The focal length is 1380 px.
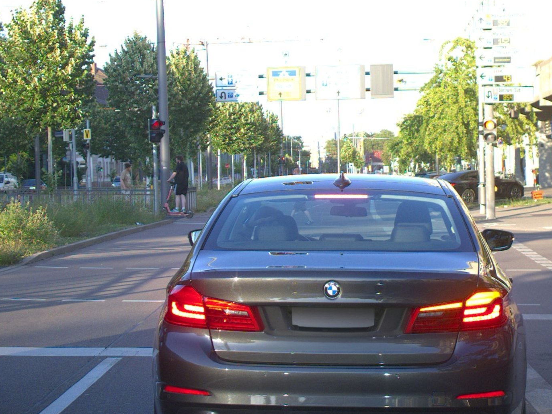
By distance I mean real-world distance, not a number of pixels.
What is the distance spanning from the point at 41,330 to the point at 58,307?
6.71 ft

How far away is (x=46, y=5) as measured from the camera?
118ft

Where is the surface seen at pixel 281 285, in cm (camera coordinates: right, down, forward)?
(2, 35, 617)

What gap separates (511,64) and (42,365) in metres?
33.3

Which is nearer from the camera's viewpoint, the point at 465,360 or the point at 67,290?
the point at 465,360

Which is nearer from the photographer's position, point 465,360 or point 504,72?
point 465,360

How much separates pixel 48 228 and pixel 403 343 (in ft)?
60.4

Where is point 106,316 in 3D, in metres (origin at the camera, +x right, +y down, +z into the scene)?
(-1.74, 1.11, 14.11)

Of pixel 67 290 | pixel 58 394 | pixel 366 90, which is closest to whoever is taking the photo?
pixel 58 394

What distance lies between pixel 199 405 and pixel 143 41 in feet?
158

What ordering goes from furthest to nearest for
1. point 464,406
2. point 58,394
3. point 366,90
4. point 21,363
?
point 366,90 > point 21,363 > point 58,394 > point 464,406

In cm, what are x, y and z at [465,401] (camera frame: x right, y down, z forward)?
(84, 85, 610)

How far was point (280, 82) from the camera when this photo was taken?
259ft

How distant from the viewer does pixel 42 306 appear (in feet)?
48.8

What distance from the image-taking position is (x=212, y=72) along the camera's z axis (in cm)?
6404

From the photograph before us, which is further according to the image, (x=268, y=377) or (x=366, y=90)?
(x=366, y=90)

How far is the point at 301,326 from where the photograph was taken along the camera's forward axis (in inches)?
244

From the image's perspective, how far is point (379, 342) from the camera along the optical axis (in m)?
6.08

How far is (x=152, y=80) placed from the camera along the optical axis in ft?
175

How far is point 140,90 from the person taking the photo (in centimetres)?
5323

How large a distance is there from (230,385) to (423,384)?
87 centimetres

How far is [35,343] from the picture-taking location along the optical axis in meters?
12.0

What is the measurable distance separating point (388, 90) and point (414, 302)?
70.7 meters
